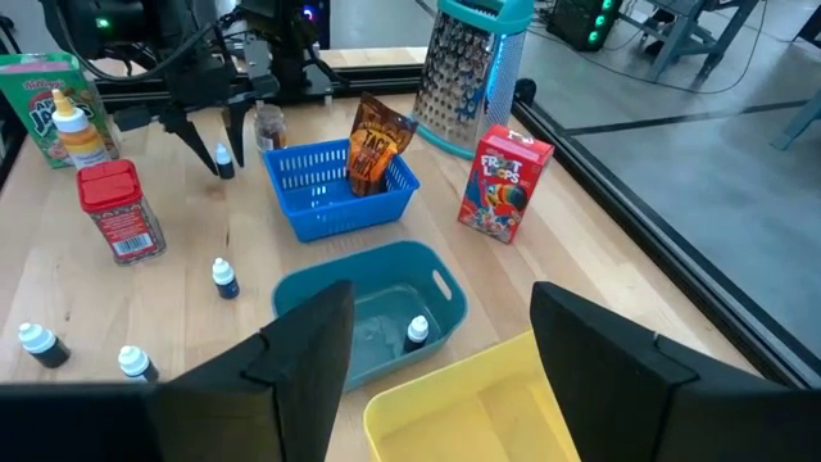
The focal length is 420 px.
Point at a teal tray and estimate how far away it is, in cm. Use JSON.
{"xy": [394, 271], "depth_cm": 42.1}
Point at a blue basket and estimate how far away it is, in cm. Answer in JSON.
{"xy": [326, 212], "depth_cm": 43.3}
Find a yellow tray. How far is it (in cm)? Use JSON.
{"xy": [475, 412], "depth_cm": 35.4}
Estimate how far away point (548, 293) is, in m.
0.096
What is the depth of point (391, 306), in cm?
41.8
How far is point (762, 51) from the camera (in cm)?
377.1
